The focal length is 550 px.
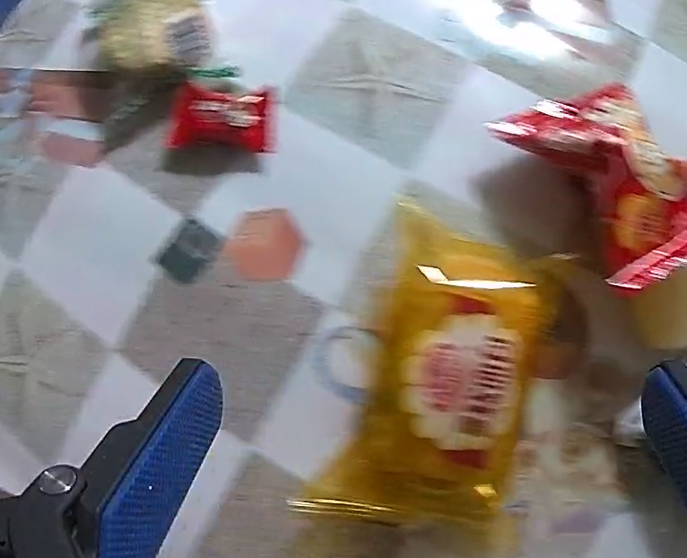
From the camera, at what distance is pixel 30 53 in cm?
24.4

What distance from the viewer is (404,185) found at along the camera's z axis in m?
0.21

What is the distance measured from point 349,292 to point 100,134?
135 mm

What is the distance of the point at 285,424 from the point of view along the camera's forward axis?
199mm

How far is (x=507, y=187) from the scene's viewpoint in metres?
0.21

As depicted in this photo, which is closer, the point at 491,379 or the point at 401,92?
the point at 491,379

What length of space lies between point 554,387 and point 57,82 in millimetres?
266

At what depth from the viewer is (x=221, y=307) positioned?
210mm

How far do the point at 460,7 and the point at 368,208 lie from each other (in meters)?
0.11

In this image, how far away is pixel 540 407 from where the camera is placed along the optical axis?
7.62 inches

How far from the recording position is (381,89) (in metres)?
0.23

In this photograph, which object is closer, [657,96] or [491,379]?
[491,379]

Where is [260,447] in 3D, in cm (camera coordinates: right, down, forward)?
(-3.2, 6.3, 19.8)

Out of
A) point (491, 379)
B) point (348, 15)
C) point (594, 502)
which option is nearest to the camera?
point (491, 379)

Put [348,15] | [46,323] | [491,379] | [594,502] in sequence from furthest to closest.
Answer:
[348,15], [46,323], [594,502], [491,379]

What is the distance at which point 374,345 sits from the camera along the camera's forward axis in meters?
0.20

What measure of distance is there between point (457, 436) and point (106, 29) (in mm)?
222

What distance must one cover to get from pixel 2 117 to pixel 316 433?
21.8 cm

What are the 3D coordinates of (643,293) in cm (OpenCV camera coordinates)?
(10.6, 0.7, 17.6)

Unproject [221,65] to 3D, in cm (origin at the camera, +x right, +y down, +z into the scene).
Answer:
(-5.7, -9.3, 23.1)

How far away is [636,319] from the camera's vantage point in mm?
197

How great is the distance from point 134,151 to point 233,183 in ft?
0.17

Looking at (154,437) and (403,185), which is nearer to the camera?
(154,437)
